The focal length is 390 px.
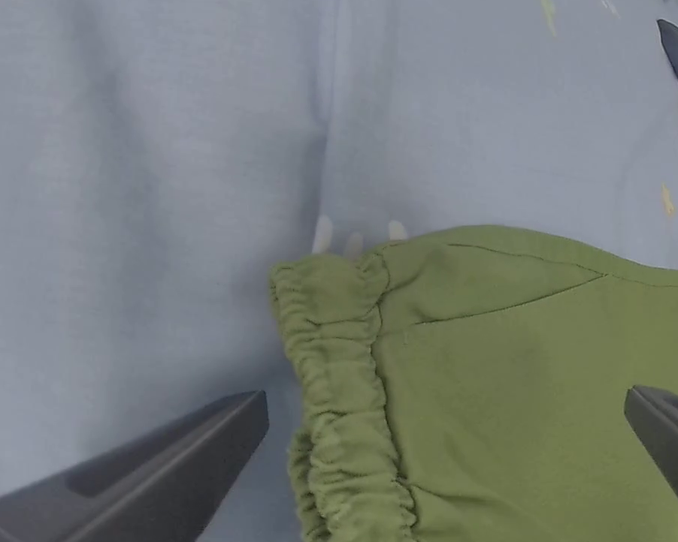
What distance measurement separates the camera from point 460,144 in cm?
15.6

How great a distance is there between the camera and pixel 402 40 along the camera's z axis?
0.15 m

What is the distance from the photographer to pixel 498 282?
0.14 metres

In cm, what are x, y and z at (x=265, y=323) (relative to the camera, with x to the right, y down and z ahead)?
(-2.1, 1.5, 11.4)

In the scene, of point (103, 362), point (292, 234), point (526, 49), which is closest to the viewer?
point (103, 362)

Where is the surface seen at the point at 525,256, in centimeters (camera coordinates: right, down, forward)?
(7.7, -0.5, 14.9)

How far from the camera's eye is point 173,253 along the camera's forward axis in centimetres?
10.7

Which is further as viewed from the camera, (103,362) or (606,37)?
(606,37)

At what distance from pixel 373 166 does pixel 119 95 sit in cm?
8.5

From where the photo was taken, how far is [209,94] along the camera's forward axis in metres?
0.11

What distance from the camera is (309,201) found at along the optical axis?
0.408ft

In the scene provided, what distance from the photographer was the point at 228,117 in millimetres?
116

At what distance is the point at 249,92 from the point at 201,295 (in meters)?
0.07

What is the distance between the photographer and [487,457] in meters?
0.12

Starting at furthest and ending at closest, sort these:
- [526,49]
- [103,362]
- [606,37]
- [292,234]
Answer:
[606,37], [526,49], [292,234], [103,362]

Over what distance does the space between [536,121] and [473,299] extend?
0.12 m

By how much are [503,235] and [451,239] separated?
28mm

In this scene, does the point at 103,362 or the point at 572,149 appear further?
the point at 572,149

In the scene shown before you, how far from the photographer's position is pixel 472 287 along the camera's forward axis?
13.4cm

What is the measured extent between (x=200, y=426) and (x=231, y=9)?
0.13 metres

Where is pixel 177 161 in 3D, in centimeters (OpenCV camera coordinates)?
(-4.7, -3.0, 10.9)

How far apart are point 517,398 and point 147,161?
5.75 inches

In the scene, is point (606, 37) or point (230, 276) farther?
point (606, 37)
